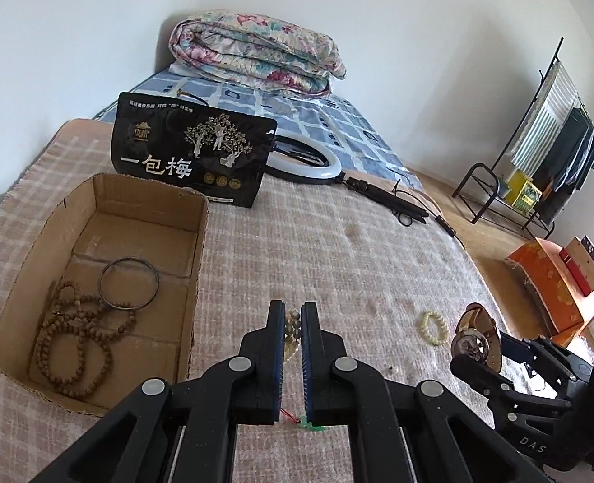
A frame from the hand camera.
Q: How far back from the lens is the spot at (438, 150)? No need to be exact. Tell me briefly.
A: The spot at (438, 150) is at a depth of 1901 mm.
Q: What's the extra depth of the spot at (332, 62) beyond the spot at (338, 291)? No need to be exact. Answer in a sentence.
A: The depth of the spot at (332, 62) exceeds that of the spot at (338, 291) by 582 mm.
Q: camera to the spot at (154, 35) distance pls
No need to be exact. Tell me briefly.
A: The spot at (154, 35) is at a depth of 701 mm.
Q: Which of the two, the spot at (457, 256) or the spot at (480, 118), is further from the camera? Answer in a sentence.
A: Between the spot at (480, 118) and the spot at (457, 256), the one that lies farther from the camera is the spot at (480, 118).
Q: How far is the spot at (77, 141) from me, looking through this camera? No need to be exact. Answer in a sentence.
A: The spot at (77, 141) has a depth from the camera of 386 mm.
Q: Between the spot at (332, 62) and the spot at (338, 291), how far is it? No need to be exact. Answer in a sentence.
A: Measured in 3D, the distance from the spot at (338, 291) to the spot at (332, 62) is 991 mm.
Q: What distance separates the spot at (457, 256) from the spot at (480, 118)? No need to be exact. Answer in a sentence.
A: The direct distance between the spot at (457, 256) and the spot at (480, 118) works out to 1856 mm.
